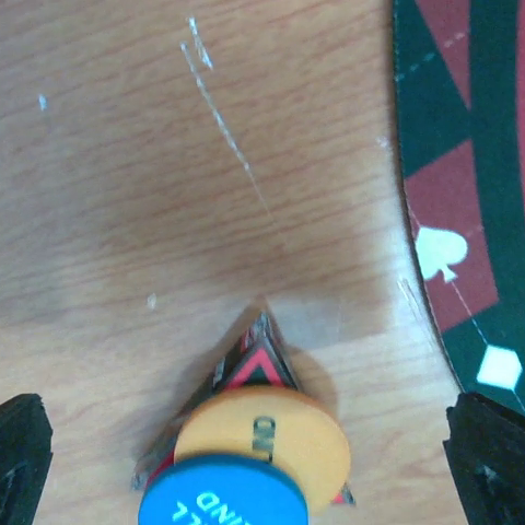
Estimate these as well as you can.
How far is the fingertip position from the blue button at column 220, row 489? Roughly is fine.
3 centimeters

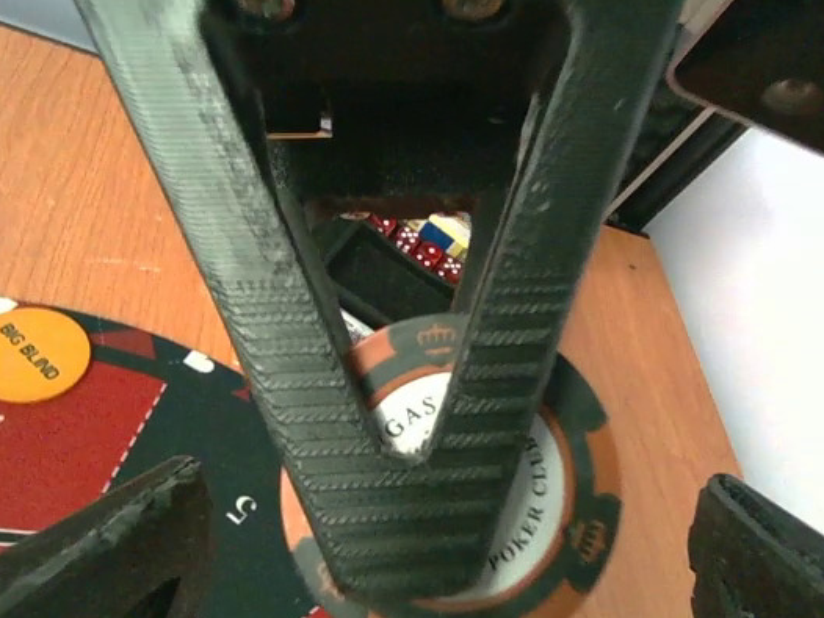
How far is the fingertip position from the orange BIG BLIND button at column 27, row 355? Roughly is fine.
27 centimeters

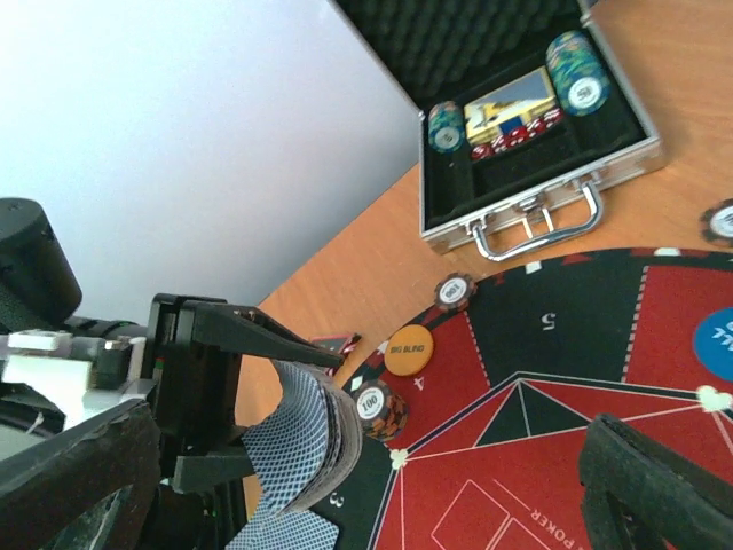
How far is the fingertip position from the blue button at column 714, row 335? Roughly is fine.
26 centimeters

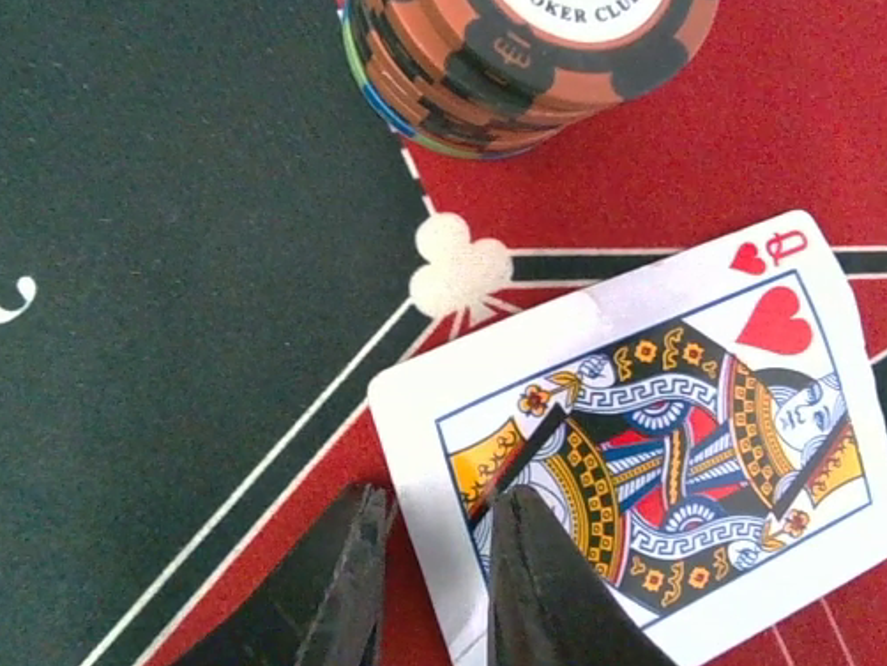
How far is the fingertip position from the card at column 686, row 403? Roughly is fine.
4 centimeters

